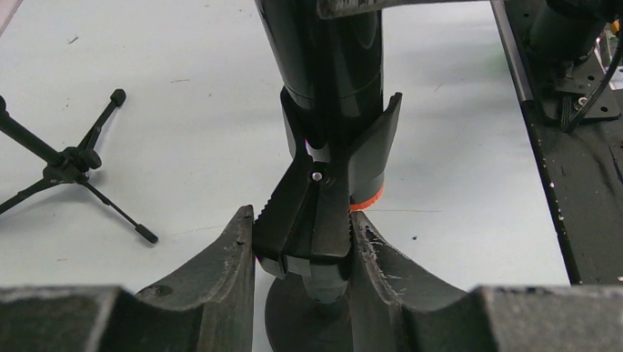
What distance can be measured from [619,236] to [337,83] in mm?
332

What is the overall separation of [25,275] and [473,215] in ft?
1.435

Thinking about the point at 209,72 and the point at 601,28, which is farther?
the point at 209,72

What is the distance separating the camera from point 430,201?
36.7 cm

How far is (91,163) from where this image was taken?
1.321 feet

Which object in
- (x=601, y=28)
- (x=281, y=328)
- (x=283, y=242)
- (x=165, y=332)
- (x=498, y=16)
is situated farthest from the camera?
(x=498, y=16)

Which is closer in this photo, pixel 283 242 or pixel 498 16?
pixel 283 242

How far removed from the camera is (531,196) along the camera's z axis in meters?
0.356

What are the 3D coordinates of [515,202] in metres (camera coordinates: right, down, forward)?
(0.186, 0.024, 0.356)

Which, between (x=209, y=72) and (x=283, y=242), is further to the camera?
(x=209, y=72)

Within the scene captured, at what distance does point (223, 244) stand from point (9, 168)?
1.585 feet

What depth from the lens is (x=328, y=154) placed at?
6.11 inches

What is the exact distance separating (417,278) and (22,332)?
6.9cm

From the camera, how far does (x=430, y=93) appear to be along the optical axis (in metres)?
0.427

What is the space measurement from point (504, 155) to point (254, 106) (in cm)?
27.1

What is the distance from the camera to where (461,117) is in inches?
16.04

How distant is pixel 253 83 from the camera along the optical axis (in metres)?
0.469

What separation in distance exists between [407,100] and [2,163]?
0.480m

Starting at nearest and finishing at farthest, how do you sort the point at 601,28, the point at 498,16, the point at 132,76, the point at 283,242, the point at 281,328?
the point at 283,242, the point at 281,328, the point at 601,28, the point at 498,16, the point at 132,76

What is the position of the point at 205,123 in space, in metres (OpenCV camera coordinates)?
(-0.121, -0.061, 0.450)

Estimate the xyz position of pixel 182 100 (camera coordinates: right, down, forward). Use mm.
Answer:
(-156, -91, 472)

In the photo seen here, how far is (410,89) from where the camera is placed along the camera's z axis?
1.423 ft

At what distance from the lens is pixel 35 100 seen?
0.508 meters
